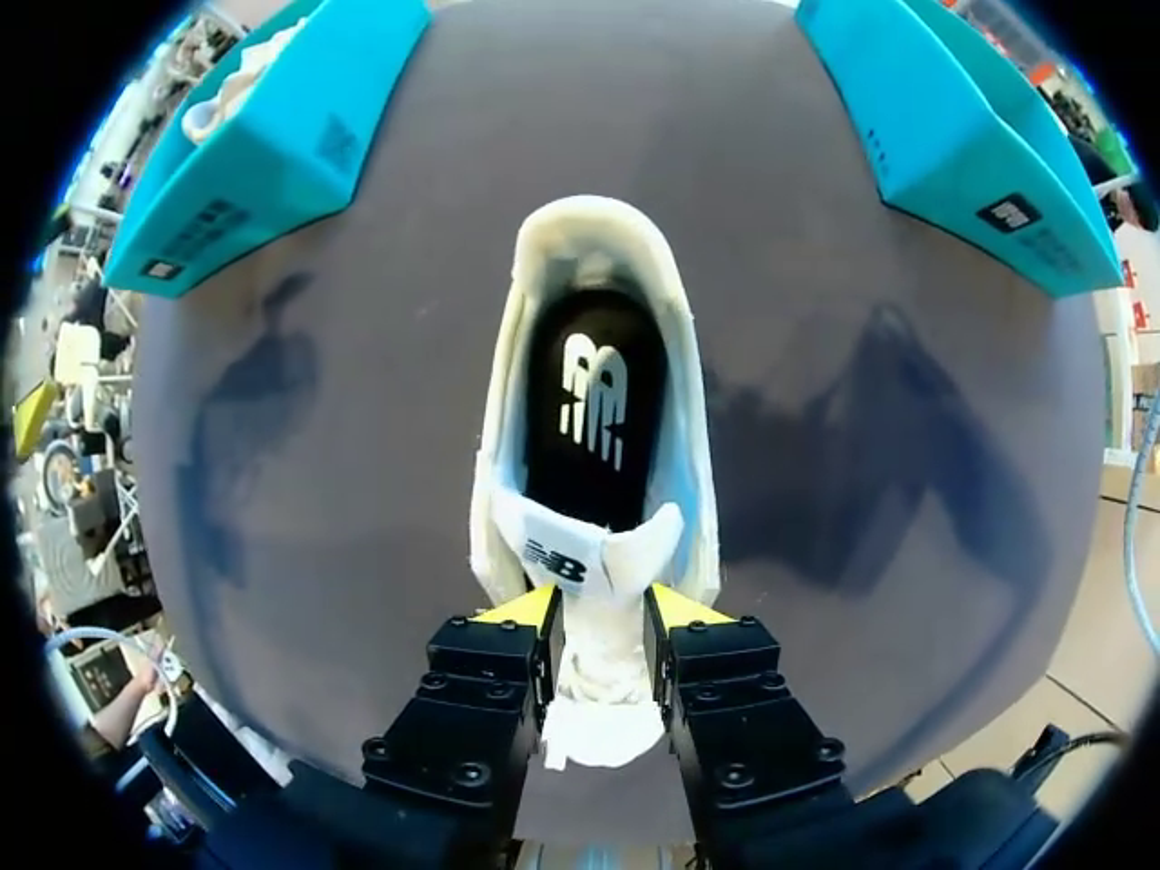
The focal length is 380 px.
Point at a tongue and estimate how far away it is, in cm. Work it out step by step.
Location: (593, 562)
Edges: (506, 540), (670, 554)
Apparent size = sqrt((670 - 506)**2 + (554 - 540)**2) = 165 px
Actual size ~ 5.0 cm
Distance = focal length * actual size / apparent size = 380 * 5.0 / 165 = 11.5 cm
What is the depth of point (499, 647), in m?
0.08
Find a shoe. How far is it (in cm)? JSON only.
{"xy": [557, 524], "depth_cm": 10.4}
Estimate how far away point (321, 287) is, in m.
0.21
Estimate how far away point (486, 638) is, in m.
0.08
